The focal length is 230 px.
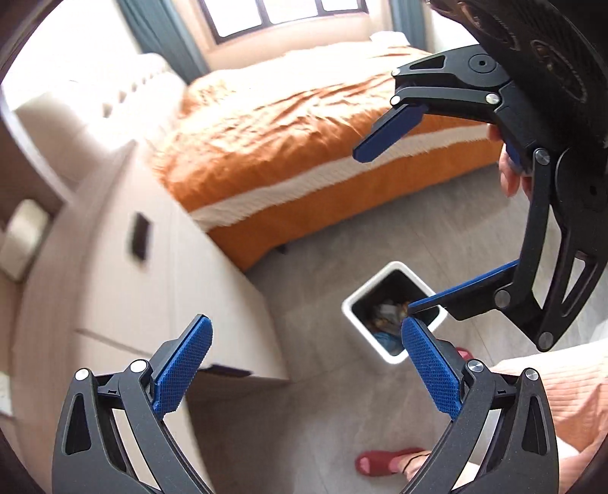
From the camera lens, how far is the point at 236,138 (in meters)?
0.697

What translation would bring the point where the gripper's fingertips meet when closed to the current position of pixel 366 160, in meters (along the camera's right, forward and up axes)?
(0.042, 0.012, 0.097)

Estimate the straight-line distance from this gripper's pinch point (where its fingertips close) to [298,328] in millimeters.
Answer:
772

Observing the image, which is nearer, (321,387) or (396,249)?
(321,387)

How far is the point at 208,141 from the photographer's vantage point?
737 millimetres

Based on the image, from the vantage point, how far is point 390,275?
60.5cm

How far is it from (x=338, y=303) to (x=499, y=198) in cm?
106.3

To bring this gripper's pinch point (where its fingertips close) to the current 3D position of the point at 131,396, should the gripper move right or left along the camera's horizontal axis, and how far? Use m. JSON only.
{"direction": "left", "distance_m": 0.053}

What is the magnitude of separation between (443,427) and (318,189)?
3.059 ft

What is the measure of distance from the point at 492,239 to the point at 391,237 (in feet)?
1.682

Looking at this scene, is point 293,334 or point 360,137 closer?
point 360,137

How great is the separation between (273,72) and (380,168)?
3.600 feet

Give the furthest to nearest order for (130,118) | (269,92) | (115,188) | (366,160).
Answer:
(269,92) → (130,118) → (115,188) → (366,160)

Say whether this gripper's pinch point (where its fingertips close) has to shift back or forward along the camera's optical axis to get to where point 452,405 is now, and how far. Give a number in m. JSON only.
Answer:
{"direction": "back", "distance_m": 0.077}

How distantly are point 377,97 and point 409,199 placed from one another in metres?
0.531

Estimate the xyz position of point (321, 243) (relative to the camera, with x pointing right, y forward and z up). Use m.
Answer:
(0.078, 1.035, 0.048)

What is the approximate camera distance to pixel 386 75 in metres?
0.814

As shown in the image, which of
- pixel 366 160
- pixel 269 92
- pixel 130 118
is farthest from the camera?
pixel 269 92

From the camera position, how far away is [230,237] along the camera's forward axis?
753mm

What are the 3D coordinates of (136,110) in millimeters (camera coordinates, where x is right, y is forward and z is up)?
(-684, 631, 585)

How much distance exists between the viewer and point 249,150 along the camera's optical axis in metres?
0.633

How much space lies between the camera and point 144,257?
0.857 ft

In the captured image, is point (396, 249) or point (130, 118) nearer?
point (130, 118)

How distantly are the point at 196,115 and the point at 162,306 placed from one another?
116.1cm

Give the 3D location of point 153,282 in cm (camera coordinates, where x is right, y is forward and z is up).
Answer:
(-20.0, 26.4, -3.7)

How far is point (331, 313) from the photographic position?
2.832ft

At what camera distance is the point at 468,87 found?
80 millimetres
